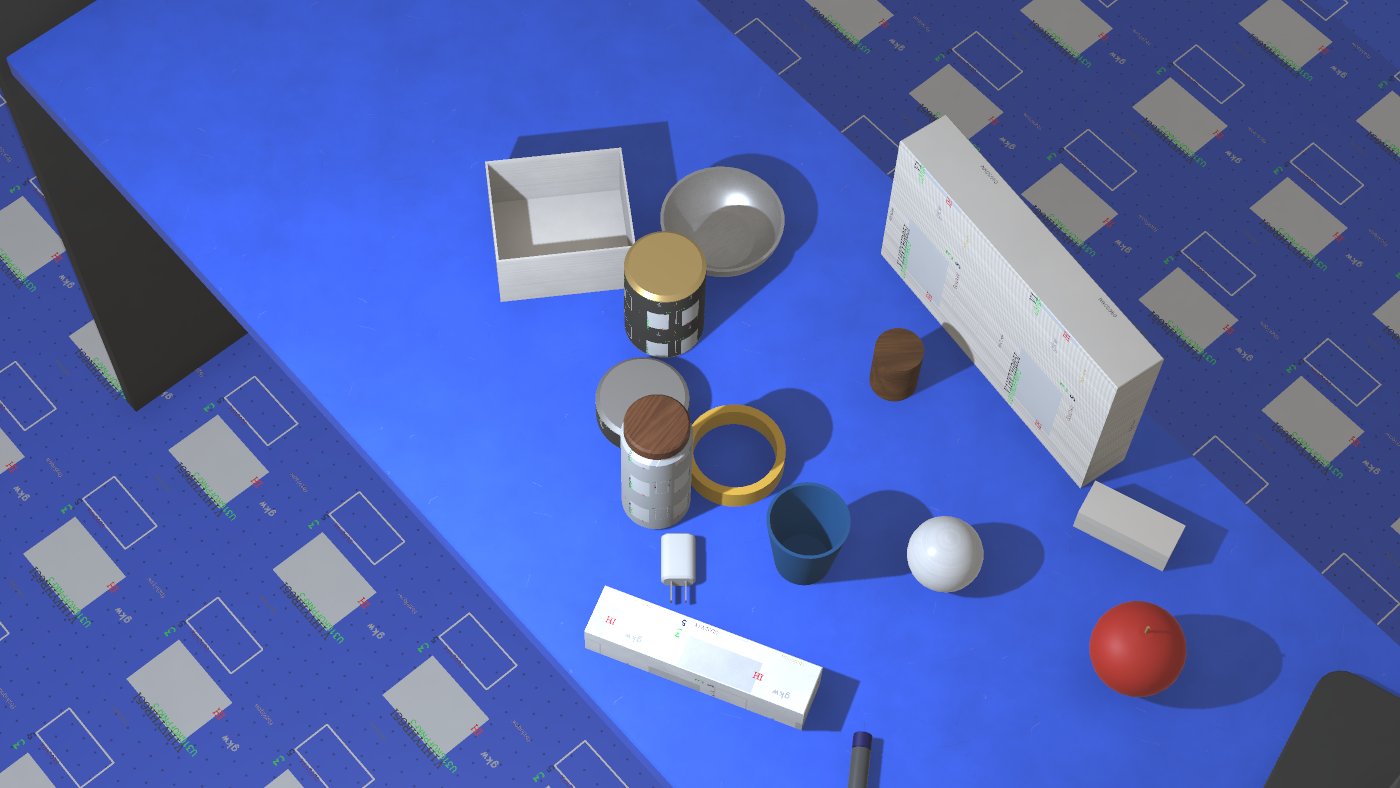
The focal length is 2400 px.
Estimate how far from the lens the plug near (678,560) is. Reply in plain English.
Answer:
Roughly 6.9 feet.
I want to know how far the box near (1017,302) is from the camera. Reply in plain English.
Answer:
That's 6.8 feet.
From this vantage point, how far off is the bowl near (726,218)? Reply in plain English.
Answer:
Close to 7.5 feet.
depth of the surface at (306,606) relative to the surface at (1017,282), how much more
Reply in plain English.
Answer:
Around 2.7 feet, I think.
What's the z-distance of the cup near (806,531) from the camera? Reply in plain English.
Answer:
I'd say 7.0 feet.
